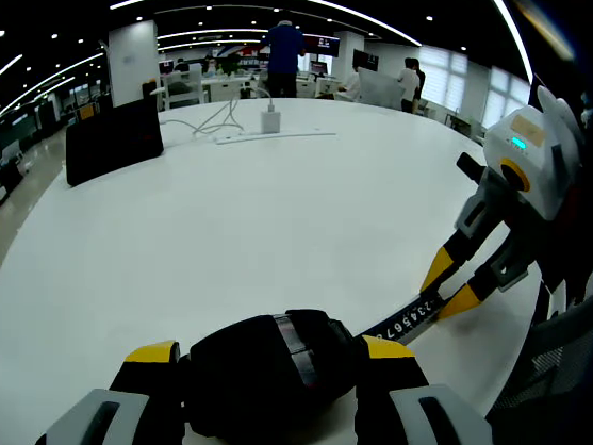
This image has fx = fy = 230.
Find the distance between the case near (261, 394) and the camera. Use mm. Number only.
58

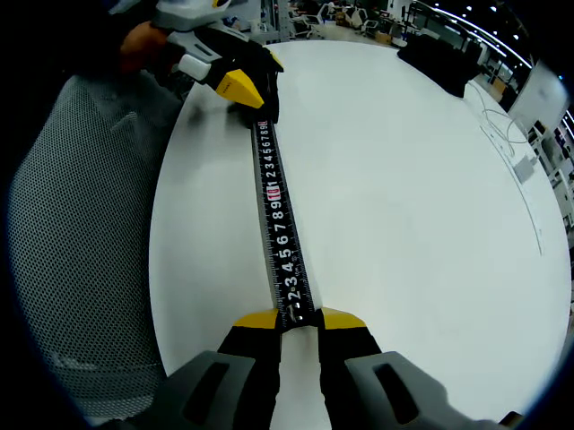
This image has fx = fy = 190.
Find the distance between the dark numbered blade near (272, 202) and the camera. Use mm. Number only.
147

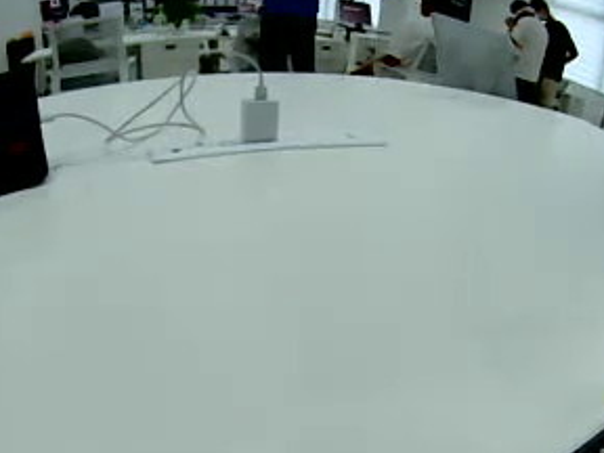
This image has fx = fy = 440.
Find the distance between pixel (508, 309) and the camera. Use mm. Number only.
278

